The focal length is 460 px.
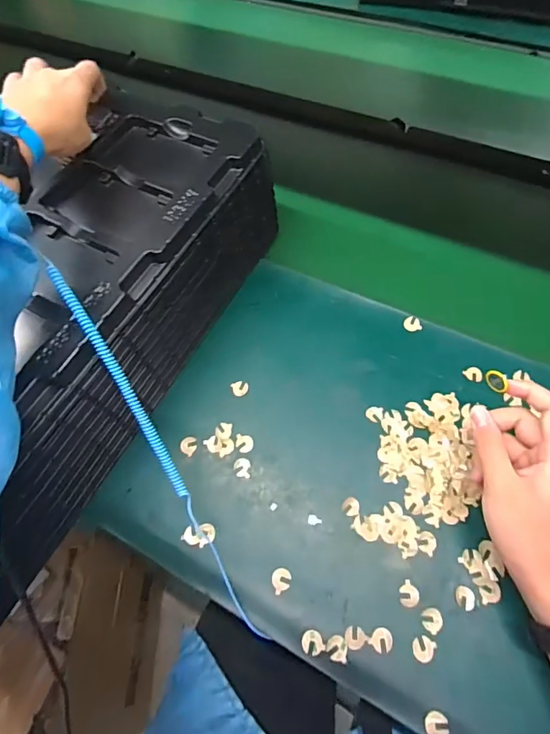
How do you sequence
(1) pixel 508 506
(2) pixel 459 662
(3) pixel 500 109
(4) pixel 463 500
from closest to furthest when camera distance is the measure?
(1) pixel 508 506
(2) pixel 459 662
(4) pixel 463 500
(3) pixel 500 109

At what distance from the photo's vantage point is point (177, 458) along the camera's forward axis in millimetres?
508

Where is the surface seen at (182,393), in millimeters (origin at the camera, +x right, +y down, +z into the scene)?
(-103, 24, 538)

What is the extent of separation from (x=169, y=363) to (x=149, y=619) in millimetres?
702

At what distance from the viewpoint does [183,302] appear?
498mm

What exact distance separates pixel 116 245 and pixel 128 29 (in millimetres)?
981

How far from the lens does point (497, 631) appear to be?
42.4cm

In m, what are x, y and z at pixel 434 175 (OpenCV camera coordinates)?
(0.273, -0.330, 0.734)

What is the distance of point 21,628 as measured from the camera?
0.952 m

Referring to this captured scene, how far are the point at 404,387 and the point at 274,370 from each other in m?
0.147

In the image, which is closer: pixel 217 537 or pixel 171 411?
pixel 217 537

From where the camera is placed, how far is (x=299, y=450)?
499mm

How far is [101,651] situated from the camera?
836 millimetres

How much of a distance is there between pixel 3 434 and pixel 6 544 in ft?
0.494

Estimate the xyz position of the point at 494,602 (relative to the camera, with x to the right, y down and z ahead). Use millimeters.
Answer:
(193, 200, 432)

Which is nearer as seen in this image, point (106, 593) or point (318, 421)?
point (318, 421)

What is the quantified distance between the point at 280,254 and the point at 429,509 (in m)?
0.370

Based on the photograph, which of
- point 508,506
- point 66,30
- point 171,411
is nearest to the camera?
point 508,506

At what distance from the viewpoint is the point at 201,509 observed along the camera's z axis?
0.486 m

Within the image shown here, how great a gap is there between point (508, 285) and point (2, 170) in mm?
545

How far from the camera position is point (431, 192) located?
2.470ft

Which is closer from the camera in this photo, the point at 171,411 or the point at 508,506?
the point at 508,506

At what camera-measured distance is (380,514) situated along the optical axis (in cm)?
46.7
